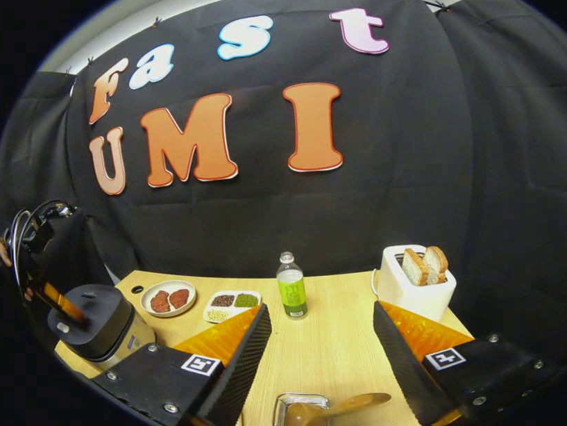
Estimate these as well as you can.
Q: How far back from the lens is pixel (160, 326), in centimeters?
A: Somewhere near 48.7 cm.
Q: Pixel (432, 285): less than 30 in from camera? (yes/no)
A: yes
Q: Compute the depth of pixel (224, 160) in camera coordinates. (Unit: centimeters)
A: About 63.9 cm.
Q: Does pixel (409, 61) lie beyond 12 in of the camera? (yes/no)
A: yes
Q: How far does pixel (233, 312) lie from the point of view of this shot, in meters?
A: Its depth is about 0.537 m.
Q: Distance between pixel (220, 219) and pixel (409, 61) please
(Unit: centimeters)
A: About 87.7 cm, straight-line.
